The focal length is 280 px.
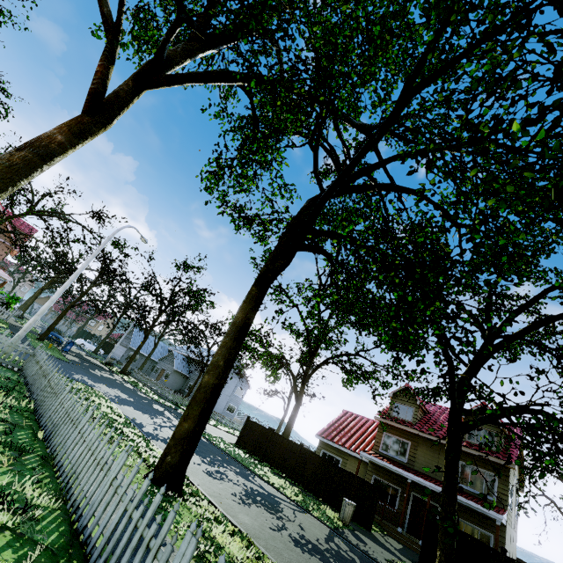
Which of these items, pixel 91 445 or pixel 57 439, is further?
pixel 57 439

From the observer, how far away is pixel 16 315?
36875mm

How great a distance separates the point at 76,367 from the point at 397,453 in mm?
24126

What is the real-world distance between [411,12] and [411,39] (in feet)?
2.46

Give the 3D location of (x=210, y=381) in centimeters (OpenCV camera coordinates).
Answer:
(-205, 289, 816)

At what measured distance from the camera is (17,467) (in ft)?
14.8

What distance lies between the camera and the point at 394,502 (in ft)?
61.5

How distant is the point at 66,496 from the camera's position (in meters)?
4.35

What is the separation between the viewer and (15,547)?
3.05 m

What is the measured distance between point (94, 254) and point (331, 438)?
2242 centimetres

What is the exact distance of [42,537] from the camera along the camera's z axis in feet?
10.9

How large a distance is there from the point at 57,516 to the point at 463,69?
13019 mm

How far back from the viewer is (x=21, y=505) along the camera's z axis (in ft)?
12.3

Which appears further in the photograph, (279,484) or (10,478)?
(279,484)

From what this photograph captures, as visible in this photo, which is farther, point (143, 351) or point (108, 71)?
point (143, 351)

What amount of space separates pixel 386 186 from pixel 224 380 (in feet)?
37.9

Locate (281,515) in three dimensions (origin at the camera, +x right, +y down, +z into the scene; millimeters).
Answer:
(-16, 8315, 9984)

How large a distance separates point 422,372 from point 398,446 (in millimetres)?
14441

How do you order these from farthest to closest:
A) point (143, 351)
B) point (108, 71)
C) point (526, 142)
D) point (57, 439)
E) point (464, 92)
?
point (143, 351)
point (108, 71)
point (464, 92)
point (57, 439)
point (526, 142)

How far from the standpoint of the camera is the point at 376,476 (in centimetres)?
2016

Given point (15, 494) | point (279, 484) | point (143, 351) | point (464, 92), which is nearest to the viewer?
point (15, 494)

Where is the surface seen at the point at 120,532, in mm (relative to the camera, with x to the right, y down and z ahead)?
(-1934, 3025, 3391)

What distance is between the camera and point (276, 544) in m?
7.29
